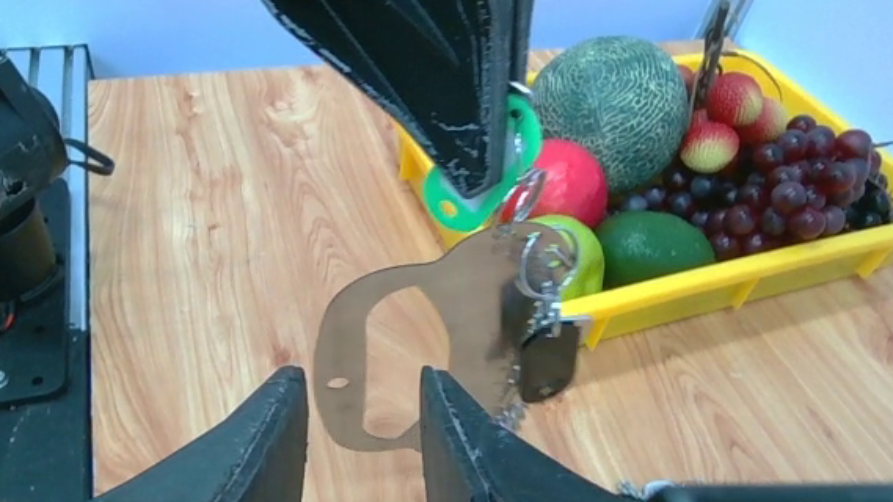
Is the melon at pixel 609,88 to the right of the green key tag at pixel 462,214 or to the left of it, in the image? Right
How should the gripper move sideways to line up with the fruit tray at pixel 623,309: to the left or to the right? Right
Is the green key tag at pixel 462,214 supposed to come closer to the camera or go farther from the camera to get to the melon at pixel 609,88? Farther
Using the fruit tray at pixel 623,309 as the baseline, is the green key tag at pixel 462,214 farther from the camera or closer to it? Closer
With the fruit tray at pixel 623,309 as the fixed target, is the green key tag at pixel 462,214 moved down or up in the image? Down
